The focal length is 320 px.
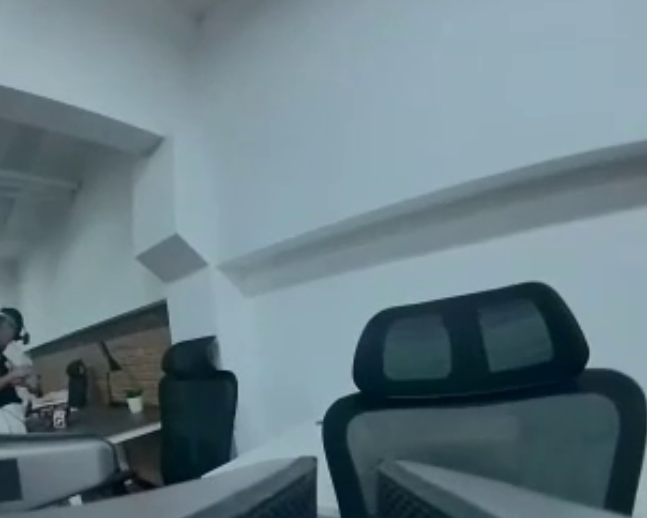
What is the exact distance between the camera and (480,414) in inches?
16.41

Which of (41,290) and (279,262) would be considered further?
(41,290)

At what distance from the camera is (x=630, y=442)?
0.29 meters

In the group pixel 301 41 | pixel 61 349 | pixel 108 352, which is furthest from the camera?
pixel 61 349

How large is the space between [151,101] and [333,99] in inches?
36.44

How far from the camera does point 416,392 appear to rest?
0.46 metres

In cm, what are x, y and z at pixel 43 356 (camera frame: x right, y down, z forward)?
(-390.0, 120.3, 357.4)

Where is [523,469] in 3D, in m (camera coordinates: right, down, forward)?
(0.292, 0.300, 0.357)

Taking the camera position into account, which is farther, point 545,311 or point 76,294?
point 76,294

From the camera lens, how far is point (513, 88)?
31.62 inches

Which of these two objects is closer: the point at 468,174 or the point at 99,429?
the point at 468,174

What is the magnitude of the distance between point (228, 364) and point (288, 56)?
1329 mm

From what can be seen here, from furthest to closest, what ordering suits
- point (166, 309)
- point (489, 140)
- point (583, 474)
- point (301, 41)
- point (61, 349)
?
1. point (61, 349)
2. point (166, 309)
3. point (301, 41)
4. point (489, 140)
5. point (583, 474)

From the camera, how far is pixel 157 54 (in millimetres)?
1499

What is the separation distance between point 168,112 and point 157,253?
27.68 inches

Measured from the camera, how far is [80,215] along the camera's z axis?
2683 mm

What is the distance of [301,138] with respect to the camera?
119.2cm

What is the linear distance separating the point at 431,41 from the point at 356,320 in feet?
3.25

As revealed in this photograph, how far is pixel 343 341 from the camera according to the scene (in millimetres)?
1166

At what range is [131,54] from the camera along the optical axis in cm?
137.0

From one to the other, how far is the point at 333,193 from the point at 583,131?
76.9 cm

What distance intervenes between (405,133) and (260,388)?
3.868ft

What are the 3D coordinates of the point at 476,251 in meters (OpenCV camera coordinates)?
(0.476, -0.032, 0.948)
